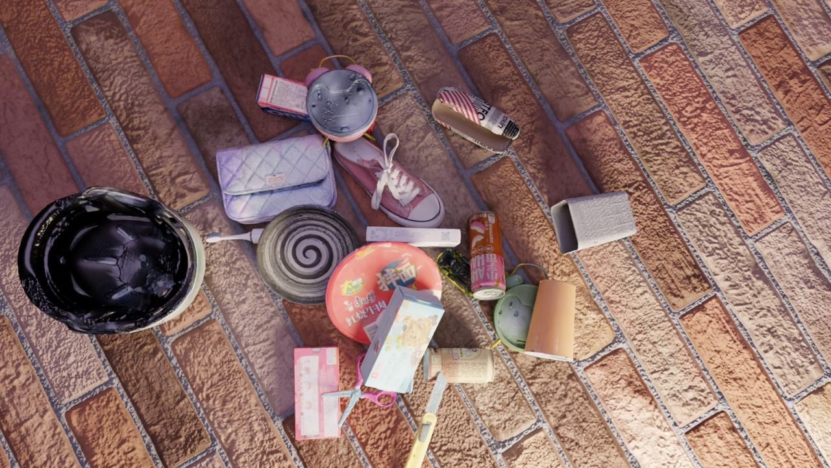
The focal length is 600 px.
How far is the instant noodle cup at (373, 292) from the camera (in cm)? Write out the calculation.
Opposite edges: (329, 318), (428, 255)
True size across the line of sight ≈ 19.6 cm
Size in the image = √((428 − 329)² + (318 − 255)²) = 117 px
Distance = focal length × true size / size in the image = 600 × 19.6 / 117 = 100.5 cm
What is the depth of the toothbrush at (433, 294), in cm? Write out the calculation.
Opposite edges: (417, 285), (412, 392)
True size across the line of sight ≈ 18.5 cm
Size in the image = √((417 − 412)² + (392 − 285)²) = 107 px
Distance = focal length × true size / size in the image = 600 × 18.5 / 107 = 103.7 cm
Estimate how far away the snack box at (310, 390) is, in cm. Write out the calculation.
Opposite edges: (316, 347), (318, 439)
True size across the line of sight ≈ 15.6 cm
Size in the image = √((318 − 316)² + (439 − 347)²) = 92 px
Distance = focal length × true size / size in the image = 600 × 15.6 / 92 = 101.7 cm
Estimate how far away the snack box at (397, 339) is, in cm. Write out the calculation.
Opposite edges: (421, 290), (379, 389)
True size across the line of sight ≈ 17.6 cm
Size in the image = √((421 − 379)² + (389 − 290)²) = 108 px
Distance = focal length × true size / size in the image = 600 × 17.6 / 108 = 97.8 cm
